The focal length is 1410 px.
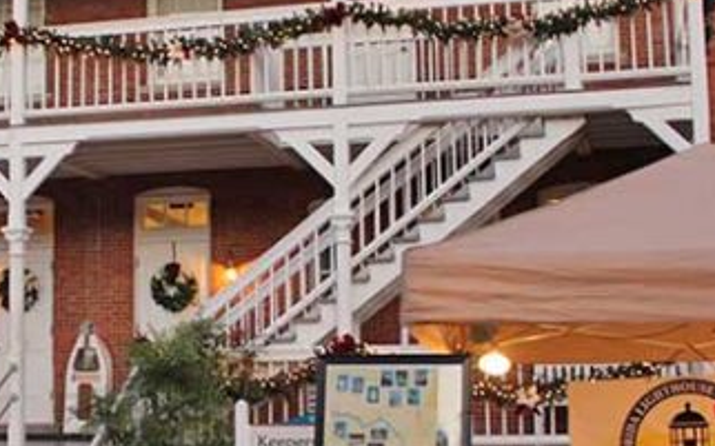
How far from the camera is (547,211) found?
7.87m

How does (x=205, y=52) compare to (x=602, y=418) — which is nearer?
(x=602, y=418)

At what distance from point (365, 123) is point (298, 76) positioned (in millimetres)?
1399

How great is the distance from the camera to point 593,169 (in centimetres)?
1658

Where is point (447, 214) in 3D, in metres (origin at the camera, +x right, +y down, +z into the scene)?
(0.89, -0.09, 14.32)

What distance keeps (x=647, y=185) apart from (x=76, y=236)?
1100 cm

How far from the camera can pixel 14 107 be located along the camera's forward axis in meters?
15.2

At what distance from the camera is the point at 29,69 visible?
50.5ft

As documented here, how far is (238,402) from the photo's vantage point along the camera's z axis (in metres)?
12.5

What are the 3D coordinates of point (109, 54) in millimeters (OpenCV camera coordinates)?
(-2655, -1813, 14990)

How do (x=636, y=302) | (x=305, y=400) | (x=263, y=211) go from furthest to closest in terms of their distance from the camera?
1. (x=263, y=211)
2. (x=305, y=400)
3. (x=636, y=302)

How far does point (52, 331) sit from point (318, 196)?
3845 mm

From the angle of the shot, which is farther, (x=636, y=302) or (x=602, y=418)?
(x=602, y=418)

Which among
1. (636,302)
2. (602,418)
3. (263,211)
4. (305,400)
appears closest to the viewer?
(636,302)

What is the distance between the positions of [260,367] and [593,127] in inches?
175

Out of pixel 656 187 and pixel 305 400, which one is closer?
pixel 656 187

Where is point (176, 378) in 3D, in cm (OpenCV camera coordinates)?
(-169, 146, 1308)

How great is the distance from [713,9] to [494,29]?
2615mm

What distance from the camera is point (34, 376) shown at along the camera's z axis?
17583 millimetres

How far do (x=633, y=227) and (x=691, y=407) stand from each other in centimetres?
203

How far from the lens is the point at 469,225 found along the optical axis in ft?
49.6

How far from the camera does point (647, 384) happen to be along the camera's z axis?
9033 mm

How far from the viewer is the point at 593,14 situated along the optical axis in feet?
46.3
